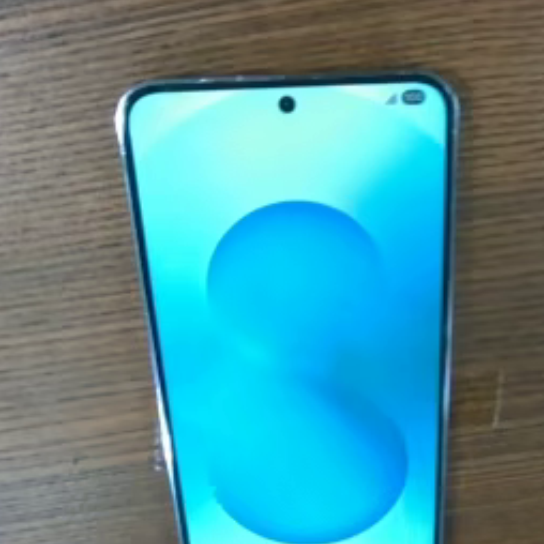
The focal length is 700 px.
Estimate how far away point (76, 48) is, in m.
0.146
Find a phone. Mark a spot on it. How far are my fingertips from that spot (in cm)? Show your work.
Where the fingertips would meet: at (330, 537), depth ≈ 9.5 cm
Phone: at (290, 170), depth ≈ 15.0 cm
Forward = object depth − fingertip depth = 15.0 − 9.5 = 5.5 cm
Right of the fingertips ≈ -0.9 cm
Down from the fingertips ≈ -6.0 cm
Distance = √(forward² + right² + down²) = √(5.5² + (-0.9)² + (-6.0)²) = 8.2 cm
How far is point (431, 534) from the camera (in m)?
0.190
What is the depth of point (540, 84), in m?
0.155
